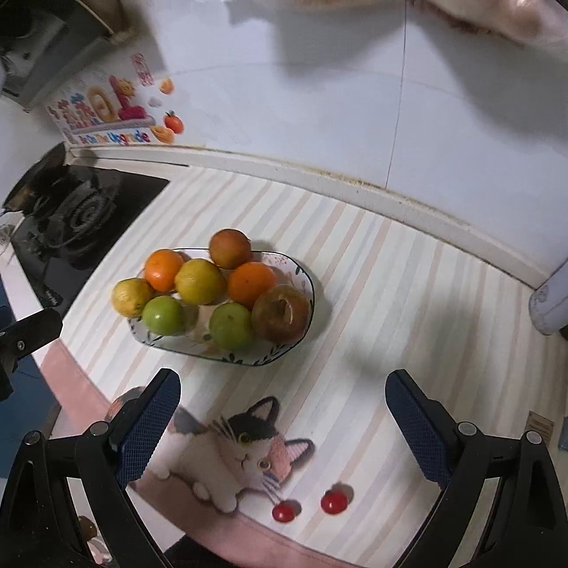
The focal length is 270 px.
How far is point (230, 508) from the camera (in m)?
0.25
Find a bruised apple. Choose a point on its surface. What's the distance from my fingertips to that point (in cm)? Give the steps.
Where the fingertips would meet: at (284, 371), depth ≈ 12.9 cm
Bruised apple: at (282, 310), depth ≈ 27.7 cm
Forward = object depth - fingertip depth = 27.7 - 12.9 = 14.8 cm
Right of the fingertips ≈ 0.0 cm
Down from the fingertips ≈ -2.3 cm
Distance = √(forward² + right² + down²) = √(14.8² + 0.0² + (-2.3)²) = 15.0 cm
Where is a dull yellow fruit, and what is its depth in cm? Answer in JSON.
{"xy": [131, 294], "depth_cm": 31.9}
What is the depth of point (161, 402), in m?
0.09
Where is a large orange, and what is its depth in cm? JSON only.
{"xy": [163, 265], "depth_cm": 35.0}
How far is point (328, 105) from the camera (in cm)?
29.6
